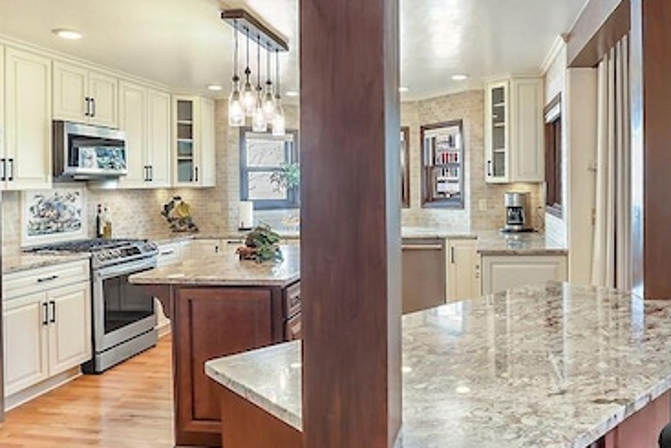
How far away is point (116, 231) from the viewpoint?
5567 mm

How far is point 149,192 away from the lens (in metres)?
6.03

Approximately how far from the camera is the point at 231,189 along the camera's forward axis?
6.39m

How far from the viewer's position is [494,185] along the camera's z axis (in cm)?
561

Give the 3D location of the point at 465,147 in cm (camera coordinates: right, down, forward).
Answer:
(138, -81, 571)

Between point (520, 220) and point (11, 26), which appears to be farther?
point (520, 220)

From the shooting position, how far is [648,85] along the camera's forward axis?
6.98 ft

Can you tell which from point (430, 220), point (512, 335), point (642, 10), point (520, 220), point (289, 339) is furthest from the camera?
point (430, 220)

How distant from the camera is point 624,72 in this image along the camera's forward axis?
306 centimetres

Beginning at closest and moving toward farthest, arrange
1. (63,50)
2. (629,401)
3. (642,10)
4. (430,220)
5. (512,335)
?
(629,401)
(512,335)
(642,10)
(63,50)
(430,220)

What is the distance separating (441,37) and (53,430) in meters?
3.34

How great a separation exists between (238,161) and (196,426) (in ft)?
12.2

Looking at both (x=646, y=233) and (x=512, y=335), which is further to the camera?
(x=646, y=233)

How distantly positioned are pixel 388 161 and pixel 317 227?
7.4 inches

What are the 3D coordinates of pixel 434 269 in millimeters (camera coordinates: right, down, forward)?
(979, 436, 5402)

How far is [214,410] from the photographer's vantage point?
3.11 m

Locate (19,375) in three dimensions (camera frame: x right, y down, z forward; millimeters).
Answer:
(-1929, 923, 3830)

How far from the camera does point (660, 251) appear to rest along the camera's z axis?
2.15 m

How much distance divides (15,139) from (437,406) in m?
3.91

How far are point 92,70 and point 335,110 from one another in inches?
172

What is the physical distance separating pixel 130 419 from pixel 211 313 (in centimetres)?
99

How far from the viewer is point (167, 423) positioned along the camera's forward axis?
350 centimetres

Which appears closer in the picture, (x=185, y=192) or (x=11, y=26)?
(x=11, y=26)
